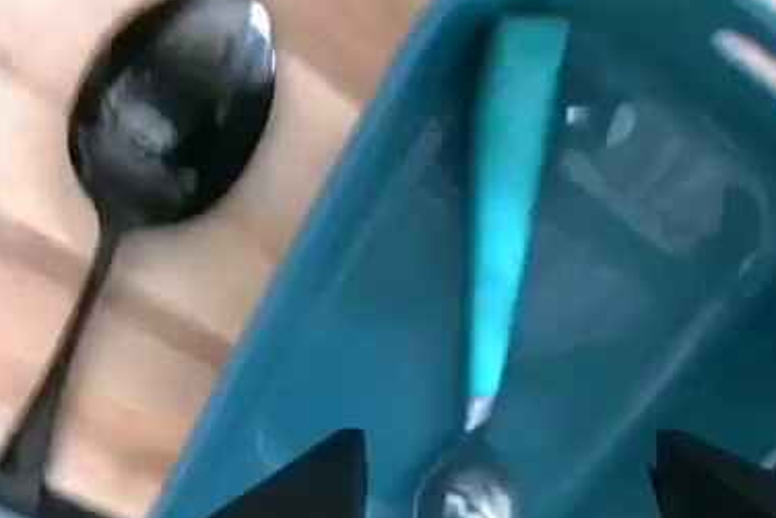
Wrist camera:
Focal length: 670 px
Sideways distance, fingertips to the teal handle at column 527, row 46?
0.6 cm right
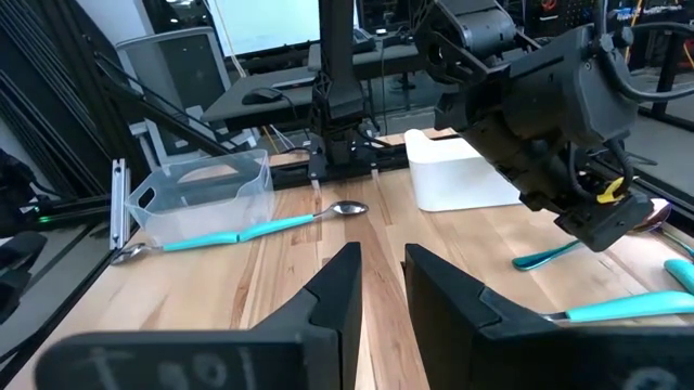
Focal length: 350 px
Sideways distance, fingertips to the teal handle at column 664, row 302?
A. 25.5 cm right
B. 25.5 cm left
A
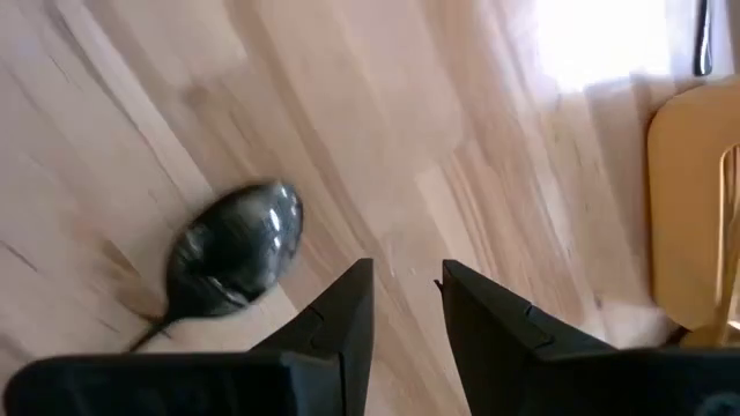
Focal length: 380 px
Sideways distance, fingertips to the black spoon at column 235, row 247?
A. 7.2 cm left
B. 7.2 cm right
A
